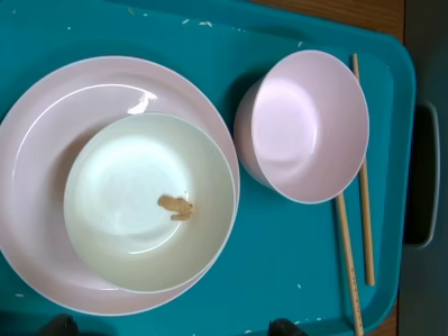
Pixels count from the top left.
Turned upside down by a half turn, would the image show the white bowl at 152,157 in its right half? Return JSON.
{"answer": "yes"}

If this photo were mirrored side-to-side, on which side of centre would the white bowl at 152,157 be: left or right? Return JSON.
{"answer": "right"}

